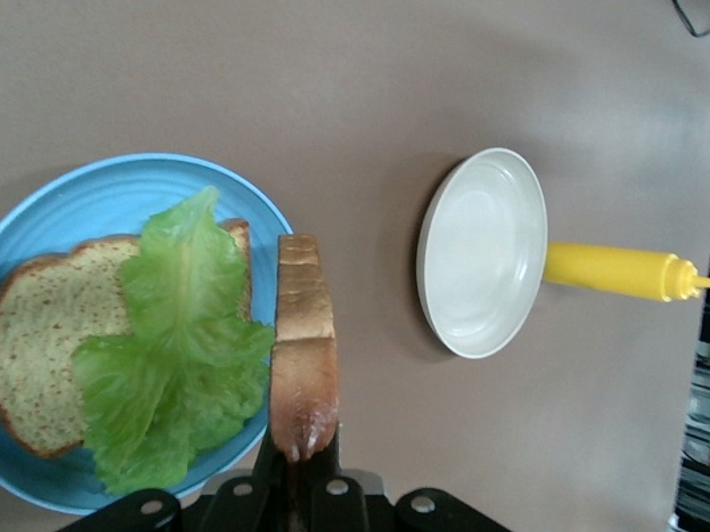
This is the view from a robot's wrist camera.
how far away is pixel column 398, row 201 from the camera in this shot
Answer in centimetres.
around 43.0 cm

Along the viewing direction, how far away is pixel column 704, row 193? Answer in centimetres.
around 100.7 cm

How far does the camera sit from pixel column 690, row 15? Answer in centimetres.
around 81.4 cm

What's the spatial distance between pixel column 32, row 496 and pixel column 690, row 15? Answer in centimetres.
around 102.2 cm

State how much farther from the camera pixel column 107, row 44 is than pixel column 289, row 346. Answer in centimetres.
around 10.6 cm

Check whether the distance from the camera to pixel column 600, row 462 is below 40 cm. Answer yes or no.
no

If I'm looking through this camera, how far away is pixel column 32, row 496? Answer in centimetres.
around 25.2 cm

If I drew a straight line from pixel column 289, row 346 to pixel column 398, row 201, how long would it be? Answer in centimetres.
around 29.0 cm

